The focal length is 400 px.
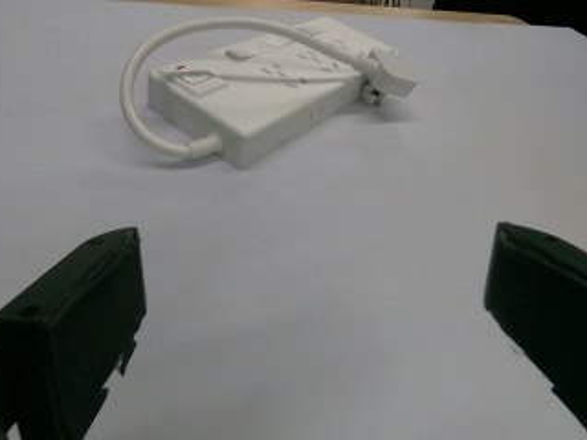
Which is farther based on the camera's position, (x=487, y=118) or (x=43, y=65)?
(x=487, y=118)

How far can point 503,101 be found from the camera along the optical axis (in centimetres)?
39.9

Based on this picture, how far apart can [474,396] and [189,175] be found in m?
0.179

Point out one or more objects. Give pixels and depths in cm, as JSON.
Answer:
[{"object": "plug", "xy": [391, 74], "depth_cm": 29.3}]

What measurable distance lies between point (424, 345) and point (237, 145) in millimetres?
144

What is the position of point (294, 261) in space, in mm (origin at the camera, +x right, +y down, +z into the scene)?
(0, 21, 202)

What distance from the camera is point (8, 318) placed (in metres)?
0.057

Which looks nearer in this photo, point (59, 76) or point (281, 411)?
point (281, 411)

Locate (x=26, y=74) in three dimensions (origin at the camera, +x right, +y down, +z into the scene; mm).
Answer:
(-181, -99, 259)

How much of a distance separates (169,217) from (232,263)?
0.138ft

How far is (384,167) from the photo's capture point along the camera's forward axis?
277 mm

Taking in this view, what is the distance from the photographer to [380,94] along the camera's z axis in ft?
1.069

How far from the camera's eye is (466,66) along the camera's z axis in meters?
0.443

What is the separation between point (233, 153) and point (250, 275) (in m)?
0.081

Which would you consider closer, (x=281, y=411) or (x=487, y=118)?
(x=281, y=411)

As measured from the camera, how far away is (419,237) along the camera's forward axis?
0.236 m

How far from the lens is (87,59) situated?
11.33 inches

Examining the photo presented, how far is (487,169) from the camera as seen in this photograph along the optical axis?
306mm
